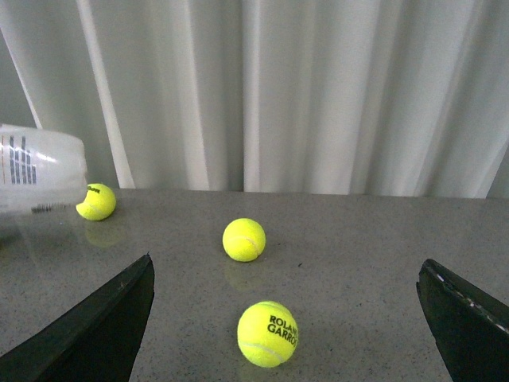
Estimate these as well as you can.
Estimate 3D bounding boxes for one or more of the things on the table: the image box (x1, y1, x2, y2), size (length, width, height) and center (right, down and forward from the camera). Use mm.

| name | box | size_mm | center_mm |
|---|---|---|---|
| yellow tennis ball | [237, 301, 298, 368] | [57, 52, 69] | [15, 166, 341] |

